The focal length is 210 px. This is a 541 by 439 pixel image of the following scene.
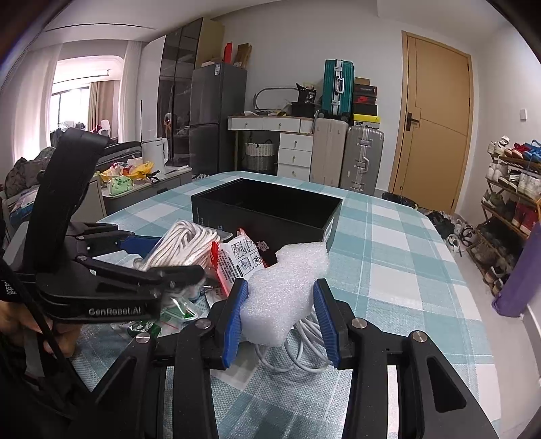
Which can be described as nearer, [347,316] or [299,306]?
[347,316]

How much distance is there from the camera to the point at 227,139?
7.203 ft

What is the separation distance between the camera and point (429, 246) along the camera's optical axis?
341 millimetres

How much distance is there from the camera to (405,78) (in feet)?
4.817

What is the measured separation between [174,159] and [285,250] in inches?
126.50

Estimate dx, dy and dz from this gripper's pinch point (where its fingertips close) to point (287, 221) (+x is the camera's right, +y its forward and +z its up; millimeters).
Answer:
(5, 73, 49)

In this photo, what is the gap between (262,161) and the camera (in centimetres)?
210.4

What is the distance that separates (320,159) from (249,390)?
1964 mm

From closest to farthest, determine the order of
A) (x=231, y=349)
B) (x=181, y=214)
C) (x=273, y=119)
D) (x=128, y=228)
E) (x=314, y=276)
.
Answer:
(x=231, y=349) → (x=314, y=276) → (x=128, y=228) → (x=181, y=214) → (x=273, y=119)

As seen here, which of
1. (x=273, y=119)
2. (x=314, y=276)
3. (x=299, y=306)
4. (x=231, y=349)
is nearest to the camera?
(x=231, y=349)

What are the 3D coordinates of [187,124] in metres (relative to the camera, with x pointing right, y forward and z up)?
(-1.260, 2.313, 1.481)

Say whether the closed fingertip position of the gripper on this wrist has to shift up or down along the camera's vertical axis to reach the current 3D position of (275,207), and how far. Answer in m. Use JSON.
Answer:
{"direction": "up", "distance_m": 0.079}

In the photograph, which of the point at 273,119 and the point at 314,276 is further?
the point at 273,119

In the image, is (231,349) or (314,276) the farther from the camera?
(314,276)

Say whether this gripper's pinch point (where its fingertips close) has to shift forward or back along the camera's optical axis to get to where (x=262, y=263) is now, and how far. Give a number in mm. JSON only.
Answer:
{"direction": "forward", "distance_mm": 94}

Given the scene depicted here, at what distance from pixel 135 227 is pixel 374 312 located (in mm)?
394

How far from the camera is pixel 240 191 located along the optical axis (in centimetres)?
34.6

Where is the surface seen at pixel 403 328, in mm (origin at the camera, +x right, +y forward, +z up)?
(130, 175, -100)

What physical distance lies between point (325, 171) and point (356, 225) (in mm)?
1636

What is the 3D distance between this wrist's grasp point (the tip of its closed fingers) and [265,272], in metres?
0.016

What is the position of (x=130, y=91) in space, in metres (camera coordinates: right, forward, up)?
(-2.486, 2.099, 2.356)

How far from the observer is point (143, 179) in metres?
0.846

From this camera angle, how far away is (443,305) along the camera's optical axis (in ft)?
0.650

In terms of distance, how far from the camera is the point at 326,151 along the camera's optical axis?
1.802 m

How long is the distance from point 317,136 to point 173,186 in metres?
1.360

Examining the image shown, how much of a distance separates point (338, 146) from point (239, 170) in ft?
4.025

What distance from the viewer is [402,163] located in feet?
6.366
